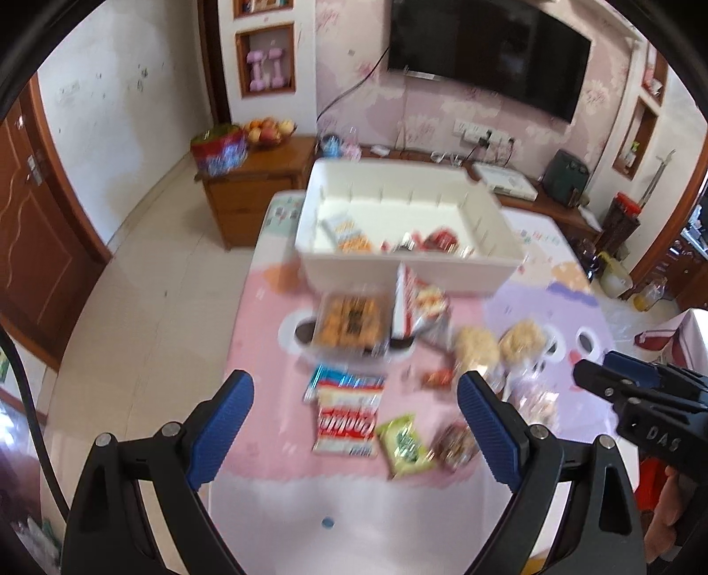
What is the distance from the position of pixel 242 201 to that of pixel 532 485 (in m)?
1.264

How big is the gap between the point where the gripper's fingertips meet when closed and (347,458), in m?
0.184

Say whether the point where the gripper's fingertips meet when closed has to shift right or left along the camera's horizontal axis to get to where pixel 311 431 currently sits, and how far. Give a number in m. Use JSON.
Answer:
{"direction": "left", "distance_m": 0.044}

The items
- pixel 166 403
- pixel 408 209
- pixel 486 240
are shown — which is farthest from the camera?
pixel 166 403

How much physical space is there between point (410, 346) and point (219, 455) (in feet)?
0.941

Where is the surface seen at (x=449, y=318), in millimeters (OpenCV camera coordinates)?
(114, 22, 304)

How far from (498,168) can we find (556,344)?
1.282 meters

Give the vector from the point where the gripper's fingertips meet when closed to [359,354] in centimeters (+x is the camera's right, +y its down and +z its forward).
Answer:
(0.9, 2.3, 15.8)

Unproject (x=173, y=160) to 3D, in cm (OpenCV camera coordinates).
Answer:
(-162.1, -126.9, 184.6)

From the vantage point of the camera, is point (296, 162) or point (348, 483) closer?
point (348, 483)

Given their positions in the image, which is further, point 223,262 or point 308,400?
point 223,262

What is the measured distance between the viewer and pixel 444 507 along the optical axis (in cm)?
21.9

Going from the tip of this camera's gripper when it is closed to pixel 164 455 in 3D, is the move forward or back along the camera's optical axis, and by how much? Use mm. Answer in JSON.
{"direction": "back", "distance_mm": 76}

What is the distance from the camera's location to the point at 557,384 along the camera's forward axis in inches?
11.69

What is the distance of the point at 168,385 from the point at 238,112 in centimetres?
133.6

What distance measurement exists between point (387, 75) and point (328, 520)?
5.061 ft

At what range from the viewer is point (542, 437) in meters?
0.062

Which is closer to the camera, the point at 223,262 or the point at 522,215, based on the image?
the point at 522,215

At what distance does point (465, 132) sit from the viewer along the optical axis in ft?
3.870

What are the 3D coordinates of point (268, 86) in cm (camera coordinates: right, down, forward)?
(-41.1, -105.8, 99.4)

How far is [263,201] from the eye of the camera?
1081mm

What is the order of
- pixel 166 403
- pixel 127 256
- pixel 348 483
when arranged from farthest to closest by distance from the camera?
pixel 127 256 > pixel 166 403 > pixel 348 483

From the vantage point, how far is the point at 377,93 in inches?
42.30

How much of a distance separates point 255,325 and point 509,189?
4.298 feet

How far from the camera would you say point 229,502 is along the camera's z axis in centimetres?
21.6

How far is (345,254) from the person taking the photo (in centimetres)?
30.8

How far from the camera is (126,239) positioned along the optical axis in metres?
1.437
